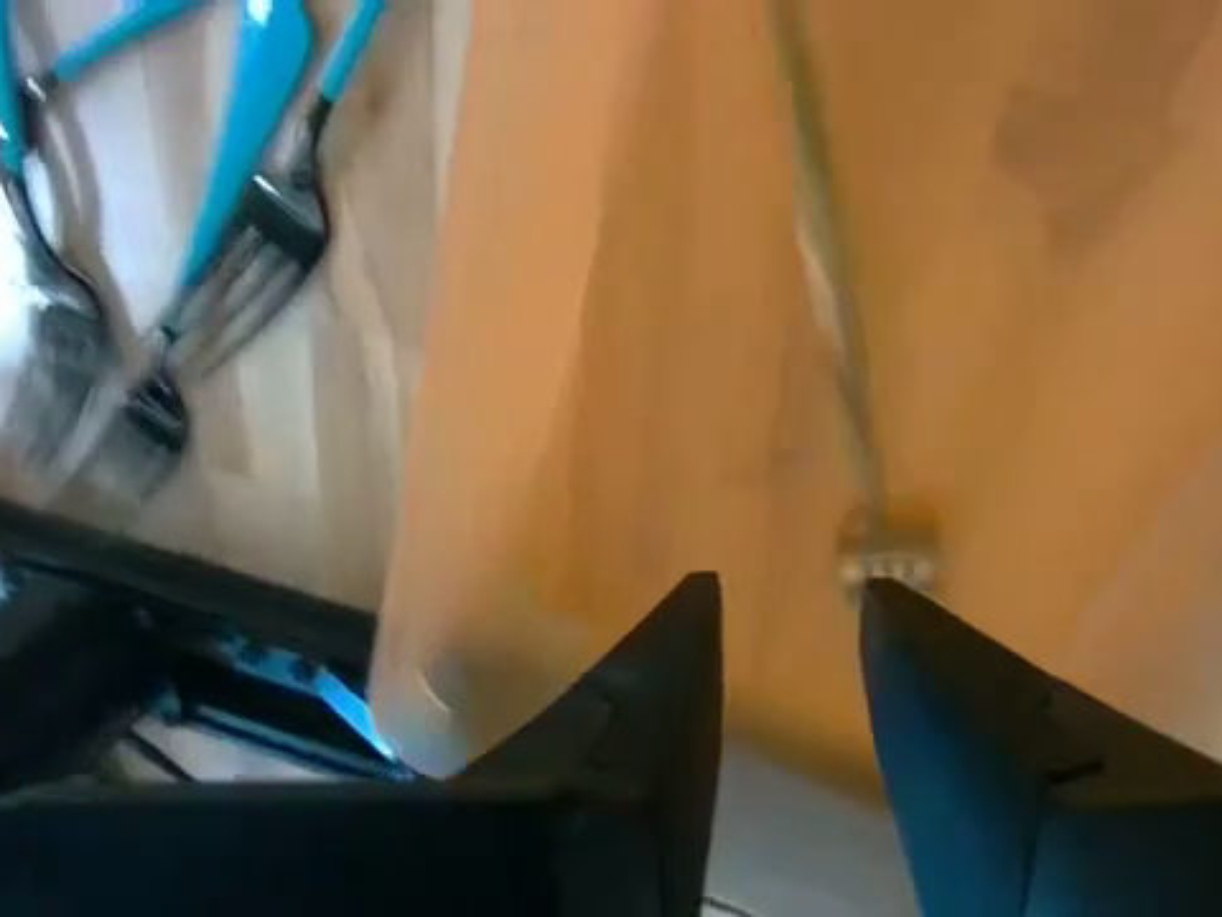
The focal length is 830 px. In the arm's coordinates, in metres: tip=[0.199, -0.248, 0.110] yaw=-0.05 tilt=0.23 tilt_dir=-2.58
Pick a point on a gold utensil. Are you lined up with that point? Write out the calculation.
Gold utensil: at (831, 306)
Where the gripper would land: (845, 338)
Offset right in the image ≈ -0.004 m
Offset up in the image ≈ 0.009 m
Image right, in the arm's axes = (cos(yaw), sin(yaw)) = (cos(-0.05), sin(-0.05)) = (0.999, -0.050)
Image up, in the arm's axes = (-sin(yaw), cos(yaw)) = (0.050, 0.999)
Move = offset right × image right + offset up × image up = -0.004 × (0.999, -0.050) + 0.009 × (0.050, 0.999) = (-0.004, 0.009) m
Target = tip + move = (0.199, -0.248) + (-0.004, 0.009) = (0.195, -0.239) m
Length of the move = √((-0.004)² + 0.009²) = 0.010 m
Lined up (within 0.02 m)? 0.010 < 0.02, so yes
